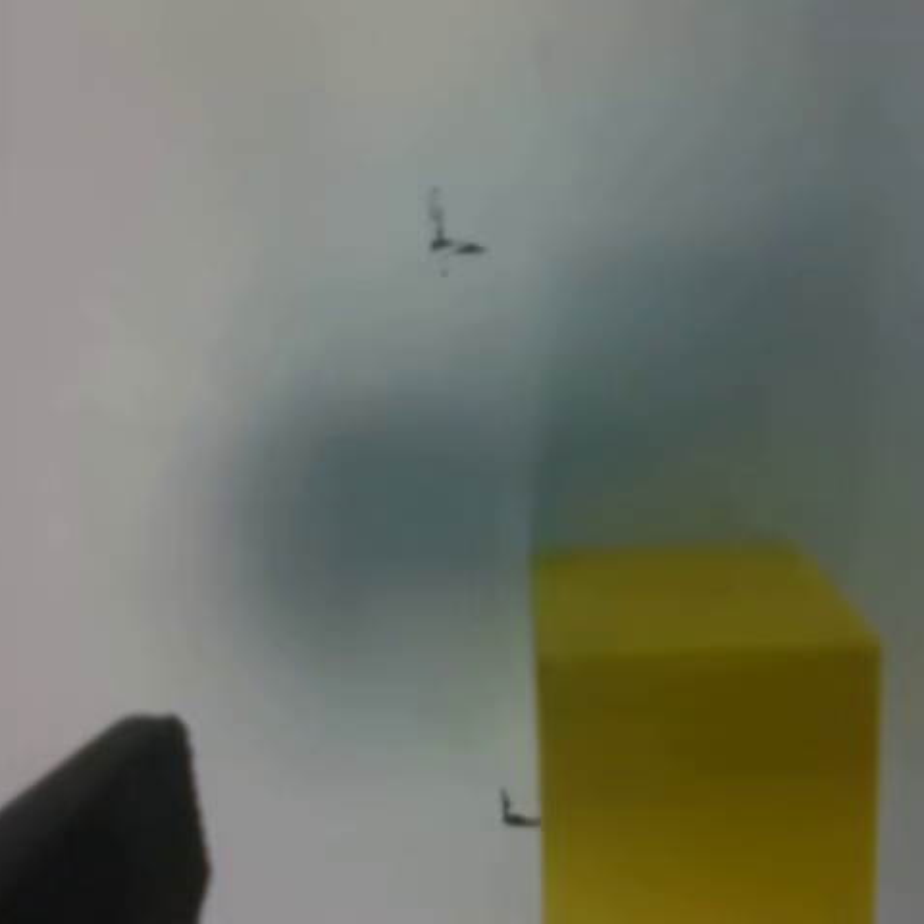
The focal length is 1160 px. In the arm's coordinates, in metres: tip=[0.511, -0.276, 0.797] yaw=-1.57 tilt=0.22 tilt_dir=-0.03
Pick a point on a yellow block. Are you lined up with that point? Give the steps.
Yellow block: at (711, 678)
Spot straight below the gripper: (609, 739)
Gap right in the picture ≈ 0.012 m
Gap up in the picture ≈ 0.006 m
Picture right, in the arm's axes = (cos(yaw), sin(yaw)) = (cos(-1.57), sin(-1.57)) = (0.001, -1.000)
Picture up, in the arm's axes = (-sin(yaw), cos(yaw)) = (1.000, 0.001)
Move = gap right × picture right + gap up × picture up = 0.012 × (0.001, -1.000) + 0.006 × (1.000, 0.001) = (0.006, -0.012) m
Target = tip + move = (0.511, -0.276) + (0.006, -0.012) = (0.517, -0.288) m
Length of the move = √(0.006² + (-0.012)²) = 0.013 m
Lined up (within 0.02 m)? 0.013 < 0.02, so yes
